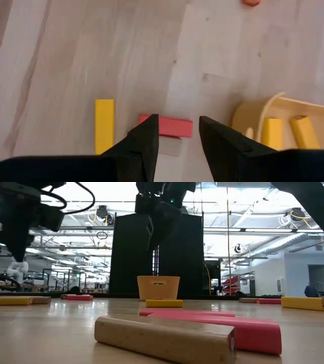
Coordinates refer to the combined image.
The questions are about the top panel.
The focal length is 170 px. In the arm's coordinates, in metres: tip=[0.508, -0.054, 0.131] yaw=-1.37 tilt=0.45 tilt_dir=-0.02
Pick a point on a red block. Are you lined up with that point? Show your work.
Red block: pixel (171, 126)
Spot straight below the gripper: (160, 112)
Gap right in the image ≈ 0.015 m
Gap up in the image ≈ -0.018 m
Image right, in the arm's axes = (cos(yaw), sin(yaw)) = (cos(-1.37), sin(-1.37)) = (0.199, -0.980)
Image up, in the arm's axes = (-sin(yaw), cos(yaw)) = (0.980, 0.199)
Move = gap right × image right + gap up × image up = 0.015 × (0.199, -0.980) + (-0.018) × (0.980, 0.199) = (-0.015, -0.018) m
Goal = tip + move = (0.508, -0.054) + (-0.015, -0.018) = (0.493, -0.072) m
Length of the move = √((-0.015)² + (-0.018)²) = 0.023 m
Lined up (within 0.02 m)? 0.023 ≥ 0.02, so no
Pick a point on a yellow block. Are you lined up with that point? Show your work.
Yellow block: pixel (104, 125)
Spot straight below the gripper: (160, 112)
Gap right in the image ≈ -0.076 m
Gap up in the image ≈ -0.016 m
Image right, in the arm's axes = (cos(yaw), sin(yaw)) = (cos(-1.37), sin(-1.37)) = (0.199, -0.980)
Image up, in the arm's axes = (-sin(yaw), cos(yaw)) = (0.980, 0.199)
Move = gap right × image right + gap up × image up = -0.076 × (0.199, -0.980) + (-0.016) × (0.980, 0.199) = (-0.031, 0.071) m
Goal = tip + move = (0.508, -0.054) + (-0.031, 0.071) = (0.477, 0.017) m
Length of the move = √((-0.031)² + 0.071²) = 0.077 m
Lined up (within 0.02 m)? 0.077 ≥ 0.02, so no
